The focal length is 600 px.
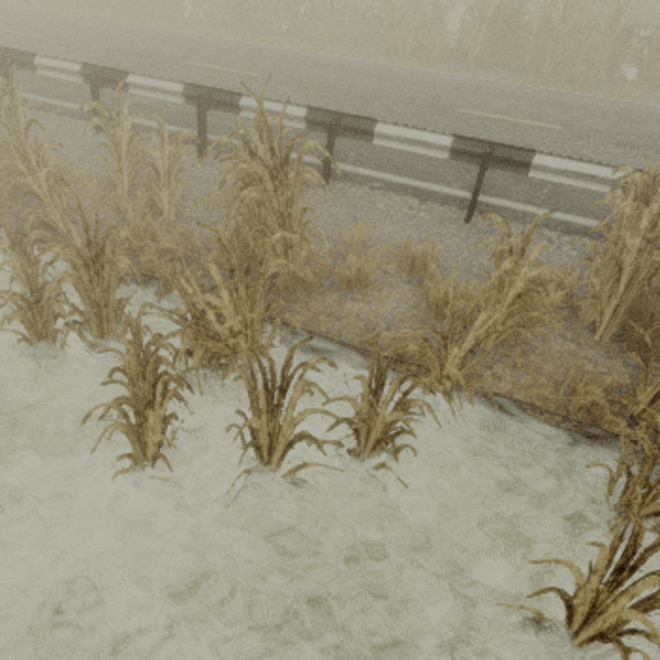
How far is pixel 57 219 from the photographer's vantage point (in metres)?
6.86

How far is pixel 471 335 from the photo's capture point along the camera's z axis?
14.9ft

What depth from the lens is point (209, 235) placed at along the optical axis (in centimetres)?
694

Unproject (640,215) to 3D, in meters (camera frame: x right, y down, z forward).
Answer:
(2.62, -0.95, 5.75)

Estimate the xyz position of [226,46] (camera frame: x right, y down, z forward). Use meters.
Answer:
(-2.65, -6.89, 15.23)

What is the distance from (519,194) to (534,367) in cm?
370

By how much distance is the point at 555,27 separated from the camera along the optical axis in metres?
15.5

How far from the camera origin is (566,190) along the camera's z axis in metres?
8.87

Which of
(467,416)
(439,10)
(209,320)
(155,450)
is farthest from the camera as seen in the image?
(439,10)

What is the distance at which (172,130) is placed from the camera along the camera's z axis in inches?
383

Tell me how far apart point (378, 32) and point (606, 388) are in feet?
47.3

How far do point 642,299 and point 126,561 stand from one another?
4911 mm

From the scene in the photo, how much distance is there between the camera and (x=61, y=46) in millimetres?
13563

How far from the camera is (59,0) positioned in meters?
20.3

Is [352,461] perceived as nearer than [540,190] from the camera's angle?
Yes

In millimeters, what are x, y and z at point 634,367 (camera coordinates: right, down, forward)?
(2676, 376, 5826)

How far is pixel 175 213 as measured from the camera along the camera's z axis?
7516 millimetres

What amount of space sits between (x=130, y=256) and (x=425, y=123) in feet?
20.2

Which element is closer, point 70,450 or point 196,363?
point 196,363

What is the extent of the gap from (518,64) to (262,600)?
1609 centimetres

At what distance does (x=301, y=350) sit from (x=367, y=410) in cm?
159

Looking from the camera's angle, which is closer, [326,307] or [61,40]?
[326,307]

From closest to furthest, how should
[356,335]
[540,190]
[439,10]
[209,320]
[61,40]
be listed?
[209,320]
[356,335]
[540,190]
[61,40]
[439,10]
